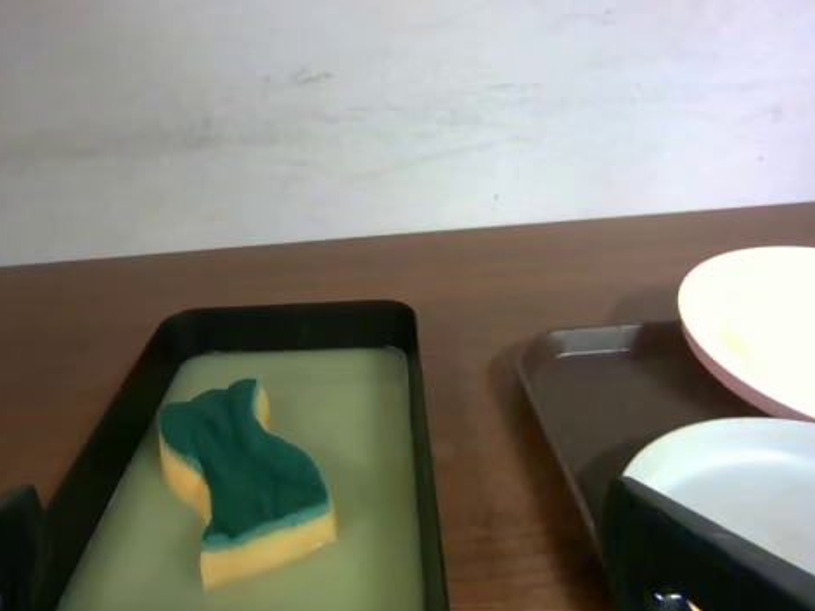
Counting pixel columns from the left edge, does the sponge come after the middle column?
no
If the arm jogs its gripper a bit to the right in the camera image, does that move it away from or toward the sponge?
away from
